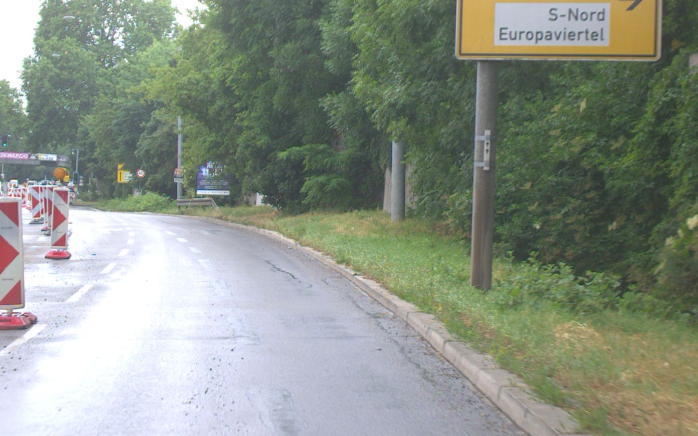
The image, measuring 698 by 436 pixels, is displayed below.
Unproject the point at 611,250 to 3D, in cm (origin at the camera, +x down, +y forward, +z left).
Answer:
(47, 2524, -384)

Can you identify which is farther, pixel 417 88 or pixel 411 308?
pixel 417 88

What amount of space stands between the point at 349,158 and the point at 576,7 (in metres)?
30.7

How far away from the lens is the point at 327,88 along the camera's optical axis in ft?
173

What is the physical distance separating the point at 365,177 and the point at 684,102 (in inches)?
1073

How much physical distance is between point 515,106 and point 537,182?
4.83 meters

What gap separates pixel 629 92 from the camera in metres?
26.3

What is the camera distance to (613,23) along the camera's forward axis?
757 inches

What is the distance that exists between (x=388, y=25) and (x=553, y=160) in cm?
1180

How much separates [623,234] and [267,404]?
48.4 feet

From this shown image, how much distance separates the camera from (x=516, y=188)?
2702 centimetres

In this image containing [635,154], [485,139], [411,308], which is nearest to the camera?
[411,308]

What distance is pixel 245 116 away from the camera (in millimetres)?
61624

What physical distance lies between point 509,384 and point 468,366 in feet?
5.86

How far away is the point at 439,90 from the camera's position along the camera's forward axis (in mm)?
30327

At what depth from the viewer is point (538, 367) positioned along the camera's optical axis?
12.5 metres

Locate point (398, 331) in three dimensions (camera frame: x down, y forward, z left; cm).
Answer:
(108, 1638, -47)

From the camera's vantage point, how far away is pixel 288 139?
55.8 meters

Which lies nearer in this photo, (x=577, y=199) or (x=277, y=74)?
(x=577, y=199)

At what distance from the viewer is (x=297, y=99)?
174 feet

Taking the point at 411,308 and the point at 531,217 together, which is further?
the point at 531,217

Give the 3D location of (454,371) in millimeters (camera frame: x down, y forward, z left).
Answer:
(1171, 13230, -808)

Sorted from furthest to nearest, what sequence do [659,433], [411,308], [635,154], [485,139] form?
[485,139] → [635,154] → [411,308] → [659,433]
